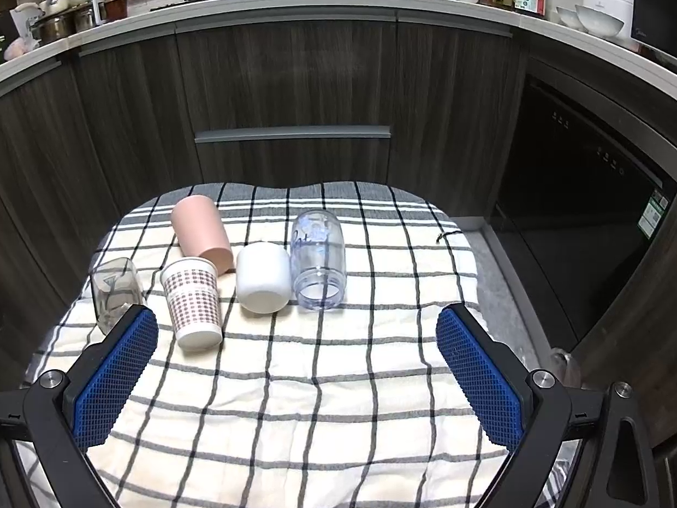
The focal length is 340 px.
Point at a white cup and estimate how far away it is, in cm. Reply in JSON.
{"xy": [263, 284], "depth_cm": 36.9}
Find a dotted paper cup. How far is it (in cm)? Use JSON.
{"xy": [192, 300], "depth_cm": 34.8}
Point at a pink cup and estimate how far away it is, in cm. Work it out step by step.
Location: (201, 231)
Endpoints: (178, 245), (225, 228)
Apparent span = √((225 - 178)² + (245 - 228)²) = 50 px
Real span ≈ 7.0 cm
Distance = focal length × real span / apparent span = 340 × 7.0 / 50 = 47.6 cm
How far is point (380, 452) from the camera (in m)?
0.25
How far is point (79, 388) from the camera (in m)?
0.06
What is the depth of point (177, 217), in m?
0.46
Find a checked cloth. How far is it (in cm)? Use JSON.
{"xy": [291, 408], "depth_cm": 29.7}
